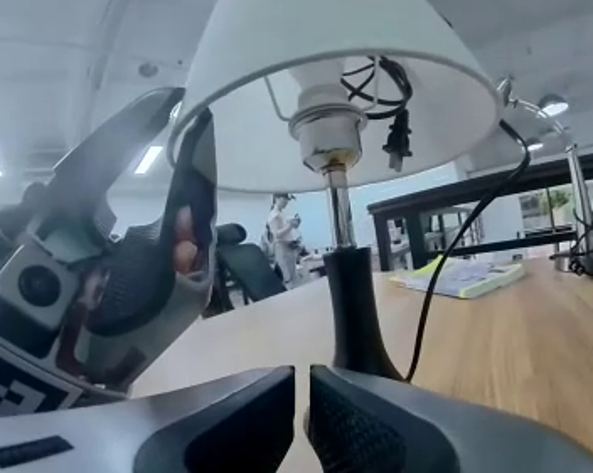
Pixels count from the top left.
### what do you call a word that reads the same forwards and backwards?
It's called a palindrome, like "level".

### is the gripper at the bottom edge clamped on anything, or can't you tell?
It doesn't look clamped on anything, as its two dark fingertips are nearly together with just a narrow gap between them.

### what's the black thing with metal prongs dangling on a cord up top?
It's an electrical plug on the end of a bundled black cord.

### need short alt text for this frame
A wrist-camera view of a table lamp with a white shade on a wooden table, with robot grippers close by in a bright, open room.

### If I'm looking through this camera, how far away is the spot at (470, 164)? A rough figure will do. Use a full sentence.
The distance between the lens and the spot at (470, 164) is 238 in.

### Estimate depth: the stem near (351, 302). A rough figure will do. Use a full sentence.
The stem near (351, 302) sits 6 in from the camera.

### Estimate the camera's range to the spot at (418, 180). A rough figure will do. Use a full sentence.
The distance from the camera to the spot at (418, 180) is 203 in.

